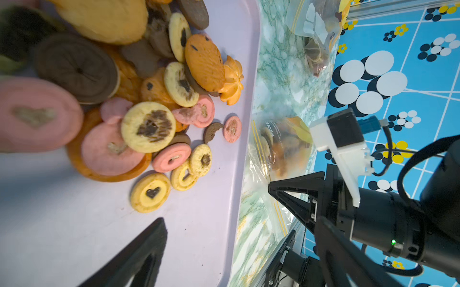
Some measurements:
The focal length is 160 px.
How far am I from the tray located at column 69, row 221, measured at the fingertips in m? ~0.104 metres
